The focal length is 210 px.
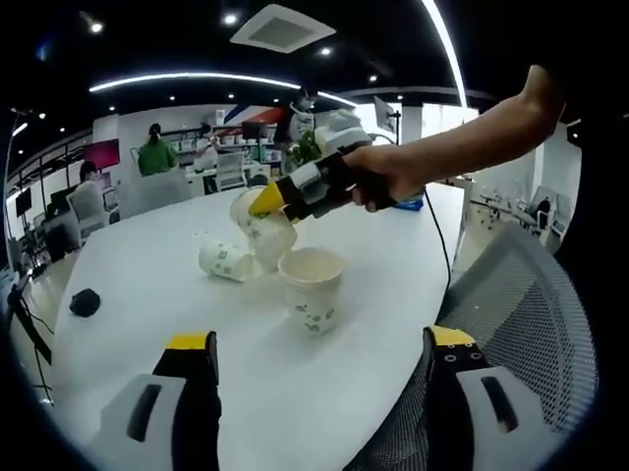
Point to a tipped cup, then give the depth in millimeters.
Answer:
(224, 260), 328 millimeters

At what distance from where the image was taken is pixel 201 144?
322.7 cm

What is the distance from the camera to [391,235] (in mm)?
557

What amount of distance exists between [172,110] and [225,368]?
17.698 ft

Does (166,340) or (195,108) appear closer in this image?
(166,340)

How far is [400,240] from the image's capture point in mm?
521

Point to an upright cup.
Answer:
(312, 287)

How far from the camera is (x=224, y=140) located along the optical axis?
4454 mm

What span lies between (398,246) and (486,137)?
0.348m

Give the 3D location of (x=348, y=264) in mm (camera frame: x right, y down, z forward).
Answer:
(58, 59, 416)

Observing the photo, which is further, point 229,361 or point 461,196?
point 461,196

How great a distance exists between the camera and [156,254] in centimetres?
42.4

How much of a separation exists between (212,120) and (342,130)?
5.409 m

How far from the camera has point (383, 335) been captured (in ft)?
0.806

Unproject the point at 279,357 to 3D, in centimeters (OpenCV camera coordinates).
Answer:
(-4.8, 14.6, 21.4)

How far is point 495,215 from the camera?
3030 millimetres

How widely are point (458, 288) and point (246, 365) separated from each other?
1.182 feet

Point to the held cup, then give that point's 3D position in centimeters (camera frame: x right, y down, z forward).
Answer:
[259, 224], at (-7.4, -1.3, 25.1)

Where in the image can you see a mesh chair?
(521,314)

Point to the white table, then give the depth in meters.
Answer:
[147,275], 0.340 meters

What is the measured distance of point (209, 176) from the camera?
2617 millimetres

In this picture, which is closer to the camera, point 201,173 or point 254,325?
point 254,325
